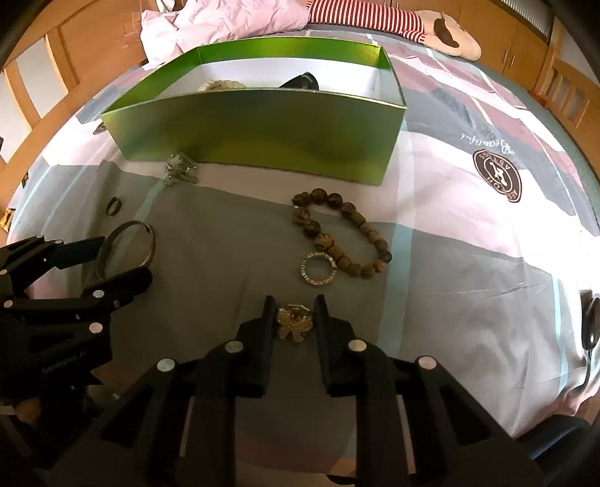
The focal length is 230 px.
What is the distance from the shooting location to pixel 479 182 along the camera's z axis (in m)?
0.177

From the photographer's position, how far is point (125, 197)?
0.578 feet

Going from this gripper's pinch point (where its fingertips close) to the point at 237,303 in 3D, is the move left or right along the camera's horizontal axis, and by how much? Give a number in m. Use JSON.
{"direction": "left", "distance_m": 0.036}

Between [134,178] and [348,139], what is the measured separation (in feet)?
0.681

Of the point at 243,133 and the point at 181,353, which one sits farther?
the point at 243,133

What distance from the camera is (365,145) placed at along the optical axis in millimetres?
139

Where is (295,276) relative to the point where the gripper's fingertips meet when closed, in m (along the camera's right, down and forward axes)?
(-0.002, -0.017, 0.009)

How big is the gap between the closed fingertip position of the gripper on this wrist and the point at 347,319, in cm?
2.9

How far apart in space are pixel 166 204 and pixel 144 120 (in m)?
0.081

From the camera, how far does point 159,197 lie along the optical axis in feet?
0.567

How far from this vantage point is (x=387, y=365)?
6.5 centimetres

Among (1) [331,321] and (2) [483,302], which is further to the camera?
(2) [483,302]

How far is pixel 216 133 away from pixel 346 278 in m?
0.141

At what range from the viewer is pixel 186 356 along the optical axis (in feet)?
0.372

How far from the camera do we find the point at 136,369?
0.349ft

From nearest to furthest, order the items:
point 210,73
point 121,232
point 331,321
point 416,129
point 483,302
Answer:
point 331,321 → point 483,302 → point 121,232 → point 416,129 → point 210,73

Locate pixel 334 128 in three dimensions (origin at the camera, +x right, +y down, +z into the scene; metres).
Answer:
(0.024, -0.074, 0.134)

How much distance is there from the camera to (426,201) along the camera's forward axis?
6.46 inches

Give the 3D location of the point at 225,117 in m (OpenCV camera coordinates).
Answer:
(-0.050, -0.089, 0.140)

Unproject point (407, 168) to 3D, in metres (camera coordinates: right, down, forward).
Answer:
(0.098, -0.067, 0.181)

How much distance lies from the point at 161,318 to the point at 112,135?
7.80 inches

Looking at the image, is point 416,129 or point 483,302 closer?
point 483,302

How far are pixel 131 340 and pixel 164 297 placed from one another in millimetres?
41

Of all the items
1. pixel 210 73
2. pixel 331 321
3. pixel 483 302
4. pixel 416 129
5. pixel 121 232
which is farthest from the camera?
pixel 210 73

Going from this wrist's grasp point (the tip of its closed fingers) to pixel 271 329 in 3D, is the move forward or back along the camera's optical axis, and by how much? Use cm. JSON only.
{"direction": "back", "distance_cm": 3.6}

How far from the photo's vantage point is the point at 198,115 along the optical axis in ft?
0.461

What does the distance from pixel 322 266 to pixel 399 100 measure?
0.395ft
